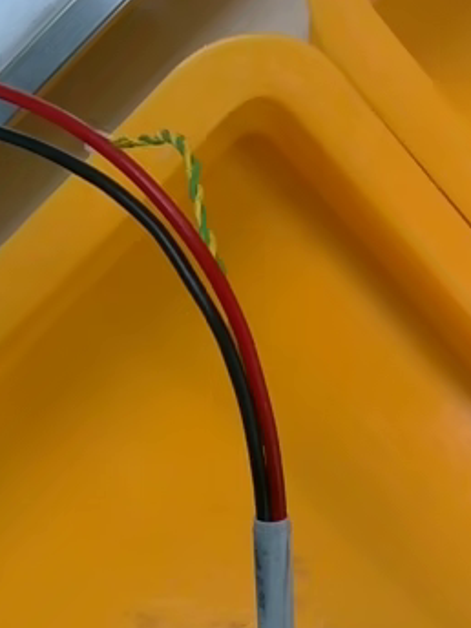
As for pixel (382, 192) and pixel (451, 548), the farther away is pixel (451, 548).
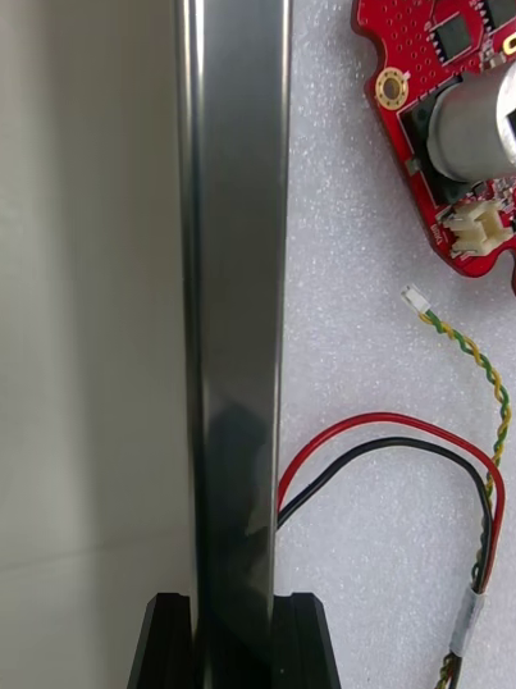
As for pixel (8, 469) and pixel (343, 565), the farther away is pixel (343, 565).
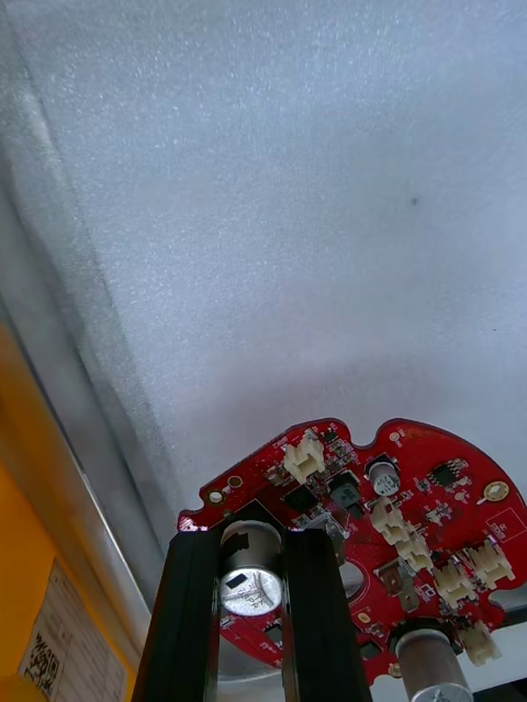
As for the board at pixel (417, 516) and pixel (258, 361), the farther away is pixel (258, 361).
